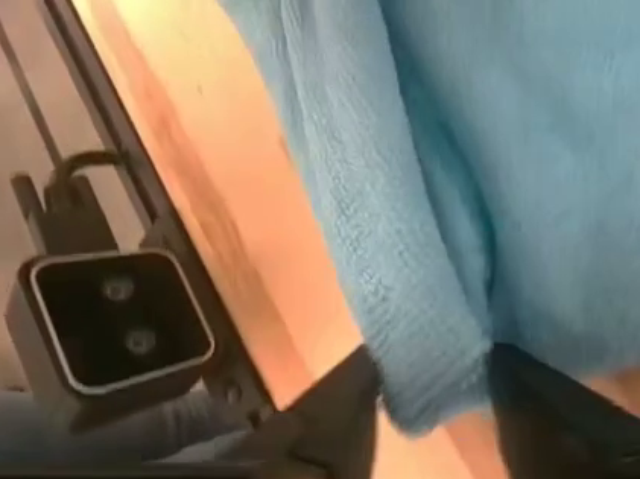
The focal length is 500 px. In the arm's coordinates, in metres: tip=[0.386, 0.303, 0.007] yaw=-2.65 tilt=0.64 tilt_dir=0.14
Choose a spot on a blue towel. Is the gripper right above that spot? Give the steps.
Blue towel: pixel (586, 160)
Spot straight below the gripper: (432, 359)
Error right in the picture ≈ 0.028 m
Error up in the picture ≈ 0.042 m
Picture right, in the arm's axes = (cos(yaw), sin(yaw)) = (cos(-2.65), sin(-2.65)) = (-0.882, -0.472)
Picture up, in the arm's axes = (-sin(yaw), cos(yaw)) = (0.472, -0.882)
Move = error right · picture right + error up · picture up = 0.028 · (-0.882, -0.472) + 0.042 · (0.472, -0.882) = (-0.005, -0.050) m
New position = tip + move = (0.386, 0.303) + (-0.005, -0.050) = (0.381, 0.253) m
Length of the move = √((-0.005)² + (-0.050)²) = 0.050 m
Lined up (within 0.02 m)? 0.050 ≥ 0.02, so no
